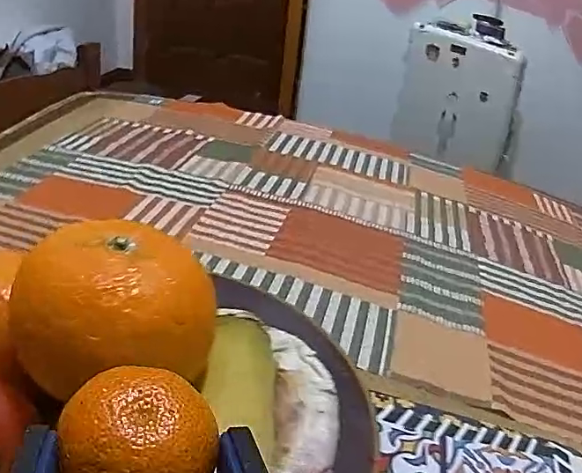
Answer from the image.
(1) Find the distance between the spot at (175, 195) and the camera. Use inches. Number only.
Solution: 32.6
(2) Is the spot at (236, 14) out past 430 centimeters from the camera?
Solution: Nope
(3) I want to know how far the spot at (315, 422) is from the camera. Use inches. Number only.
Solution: 7.0
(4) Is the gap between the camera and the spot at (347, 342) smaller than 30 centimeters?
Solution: Nope
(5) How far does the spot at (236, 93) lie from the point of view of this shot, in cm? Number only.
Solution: 268.4
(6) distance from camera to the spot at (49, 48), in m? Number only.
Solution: 1.710
